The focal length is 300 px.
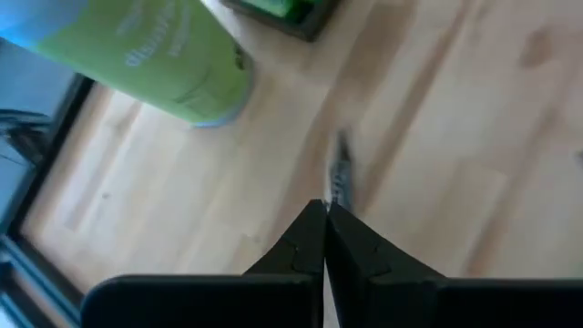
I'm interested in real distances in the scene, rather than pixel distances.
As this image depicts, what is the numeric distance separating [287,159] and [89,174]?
0.267 meters

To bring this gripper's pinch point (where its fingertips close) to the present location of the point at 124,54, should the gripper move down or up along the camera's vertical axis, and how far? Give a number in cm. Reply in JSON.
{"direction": "up", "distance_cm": 9.4}

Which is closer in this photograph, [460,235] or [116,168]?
[460,235]

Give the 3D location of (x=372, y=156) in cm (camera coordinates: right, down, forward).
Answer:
(7.4, -1.0, 27.7)

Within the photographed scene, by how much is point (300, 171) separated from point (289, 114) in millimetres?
62

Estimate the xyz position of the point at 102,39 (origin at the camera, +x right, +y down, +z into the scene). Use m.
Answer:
(-0.117, -0.078, 0.179)

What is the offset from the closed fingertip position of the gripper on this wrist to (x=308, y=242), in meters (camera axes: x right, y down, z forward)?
(-0.006, 0.000, -0.038)

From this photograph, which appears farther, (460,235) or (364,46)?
(364,46)

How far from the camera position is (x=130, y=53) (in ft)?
0.646

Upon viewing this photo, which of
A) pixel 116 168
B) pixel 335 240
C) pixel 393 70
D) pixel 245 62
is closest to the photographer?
pixel 335 240

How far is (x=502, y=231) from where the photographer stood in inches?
9.34

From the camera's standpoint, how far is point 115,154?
1.211ft

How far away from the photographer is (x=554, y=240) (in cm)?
22.6

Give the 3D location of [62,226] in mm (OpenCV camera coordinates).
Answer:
(-297, 77, 375)

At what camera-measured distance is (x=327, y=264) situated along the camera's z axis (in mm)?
88

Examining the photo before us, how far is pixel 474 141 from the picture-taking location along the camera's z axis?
25.4cm

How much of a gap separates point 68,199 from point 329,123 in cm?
34.9

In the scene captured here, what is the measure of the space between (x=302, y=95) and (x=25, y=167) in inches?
15.18

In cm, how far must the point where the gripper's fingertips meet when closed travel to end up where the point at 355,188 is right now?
17.4

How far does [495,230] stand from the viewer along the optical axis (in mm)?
239

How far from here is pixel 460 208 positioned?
24.9 centimetres

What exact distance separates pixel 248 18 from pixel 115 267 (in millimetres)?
330

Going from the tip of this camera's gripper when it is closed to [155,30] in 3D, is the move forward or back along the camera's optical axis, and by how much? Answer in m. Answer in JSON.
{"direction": "forward", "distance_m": 0.090}

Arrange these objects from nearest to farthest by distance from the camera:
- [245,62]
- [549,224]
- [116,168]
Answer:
[549,224] < [245,62] < [116,168]

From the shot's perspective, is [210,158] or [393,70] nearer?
[393,70]

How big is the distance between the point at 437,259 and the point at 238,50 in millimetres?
273

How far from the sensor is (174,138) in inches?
13.65
